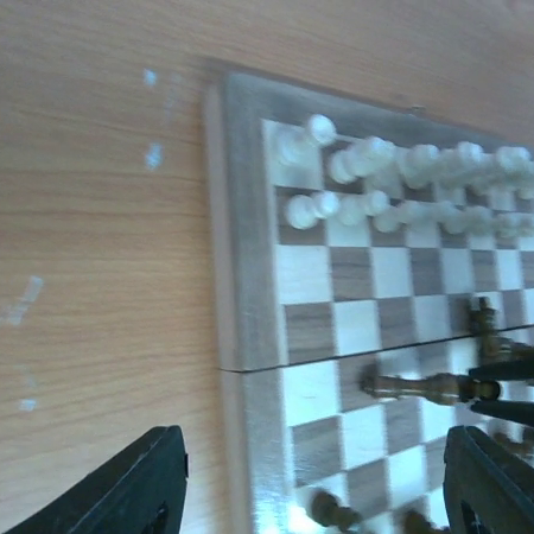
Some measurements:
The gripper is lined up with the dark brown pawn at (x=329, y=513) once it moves 0.7 cm to the right and 11.7 cm down.
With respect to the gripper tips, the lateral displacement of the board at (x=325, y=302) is 0.5 cm to the right.
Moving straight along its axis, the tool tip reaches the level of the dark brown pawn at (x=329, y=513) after 8.1 cm.
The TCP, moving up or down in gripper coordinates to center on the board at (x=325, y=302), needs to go 3.7 cm down.
